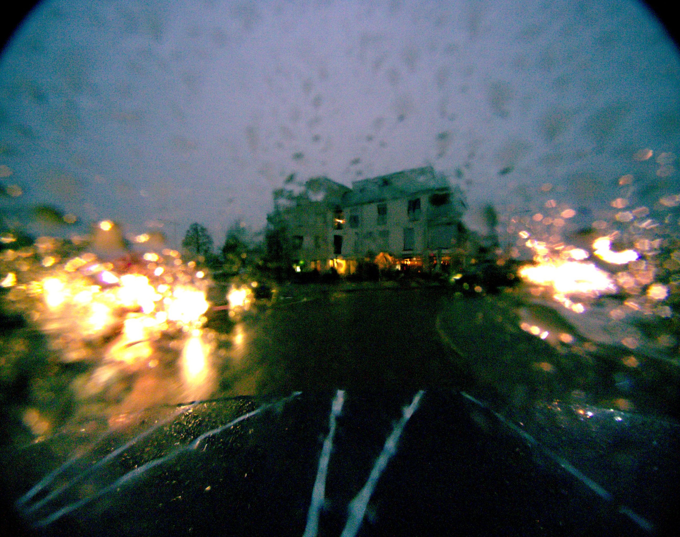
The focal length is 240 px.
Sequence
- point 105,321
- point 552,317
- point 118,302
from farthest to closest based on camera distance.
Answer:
point 118,302, point 105,321, point 552,317

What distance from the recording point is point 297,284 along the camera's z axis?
24247 mm

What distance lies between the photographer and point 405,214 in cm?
2639

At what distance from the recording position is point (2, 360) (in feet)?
14.7

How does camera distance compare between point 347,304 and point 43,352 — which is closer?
point 43,352

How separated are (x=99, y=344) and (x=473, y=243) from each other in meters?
44.6

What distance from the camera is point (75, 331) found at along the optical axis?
22.2 feet

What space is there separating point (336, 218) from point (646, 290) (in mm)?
27886

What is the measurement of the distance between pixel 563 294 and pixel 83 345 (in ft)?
41.7

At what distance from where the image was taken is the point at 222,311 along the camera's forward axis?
7.19 meters

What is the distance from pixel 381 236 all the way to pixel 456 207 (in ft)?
27.3

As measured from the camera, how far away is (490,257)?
6128cm

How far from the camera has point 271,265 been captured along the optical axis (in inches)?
1195

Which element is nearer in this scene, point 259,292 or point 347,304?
point 347,304

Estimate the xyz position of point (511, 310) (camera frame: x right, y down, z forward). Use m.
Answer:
(5.81, 1.33, 8.16)

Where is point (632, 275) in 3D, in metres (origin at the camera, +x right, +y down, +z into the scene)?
(10.30, 0.16, 8.46)

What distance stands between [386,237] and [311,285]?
1095 centimetres

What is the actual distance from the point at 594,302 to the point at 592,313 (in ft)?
1.12

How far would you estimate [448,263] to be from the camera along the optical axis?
2532 centimetres

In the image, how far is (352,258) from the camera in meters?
30.3

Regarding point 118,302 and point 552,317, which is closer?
point 552,317

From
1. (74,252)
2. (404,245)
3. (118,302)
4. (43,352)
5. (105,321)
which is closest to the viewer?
(43,352)

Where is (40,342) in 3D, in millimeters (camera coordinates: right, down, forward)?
(-7036, 1658, 5590)
